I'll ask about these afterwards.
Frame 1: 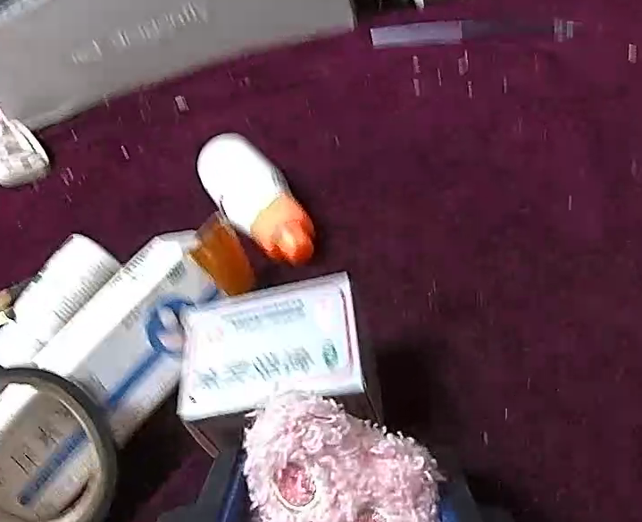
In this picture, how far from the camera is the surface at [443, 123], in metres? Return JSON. {"answer_m": 0.248}
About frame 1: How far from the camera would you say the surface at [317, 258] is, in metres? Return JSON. {"answer_m": 0.205}
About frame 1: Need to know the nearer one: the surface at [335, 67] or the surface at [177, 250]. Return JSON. {"answer": "surface at [177, 250]"}
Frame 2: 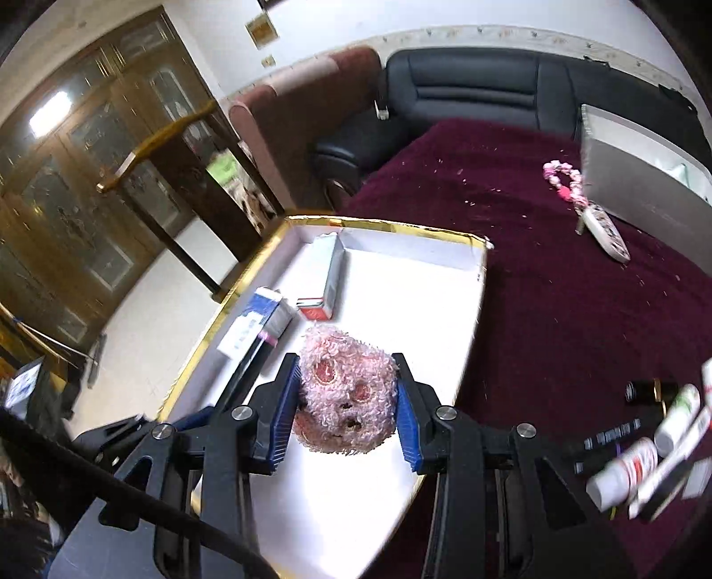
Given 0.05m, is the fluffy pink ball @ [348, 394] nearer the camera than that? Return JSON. {"answer": false}
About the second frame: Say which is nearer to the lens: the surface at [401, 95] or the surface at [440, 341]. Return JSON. {"answer": "surface at [440, 341]"}
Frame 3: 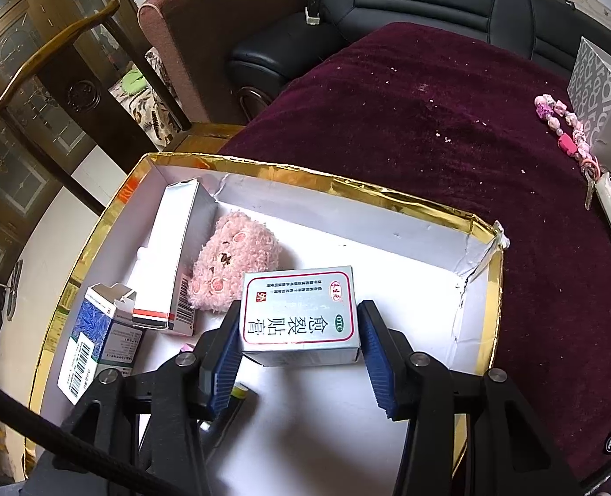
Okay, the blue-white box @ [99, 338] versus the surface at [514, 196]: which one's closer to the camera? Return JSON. {"answer": "blue-white box @ [99, 338]"}
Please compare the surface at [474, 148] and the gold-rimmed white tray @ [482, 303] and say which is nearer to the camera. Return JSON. {"answer": "gold-rimmed white tray @ [482, 303]"}
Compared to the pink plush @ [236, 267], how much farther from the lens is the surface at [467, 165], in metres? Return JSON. {"answer_m": 0.043}
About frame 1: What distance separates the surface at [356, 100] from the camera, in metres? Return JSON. {"answer_m": 0.283}
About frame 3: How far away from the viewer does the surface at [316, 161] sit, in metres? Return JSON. {"answer_m": 0.188}
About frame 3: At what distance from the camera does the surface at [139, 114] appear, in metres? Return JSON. {"answer_m": 1.267}
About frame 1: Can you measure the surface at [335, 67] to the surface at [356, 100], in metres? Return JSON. {"answer_m": 0.048}
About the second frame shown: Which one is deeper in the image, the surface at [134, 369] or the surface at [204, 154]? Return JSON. {"answer": "surface at [204, 154]"}
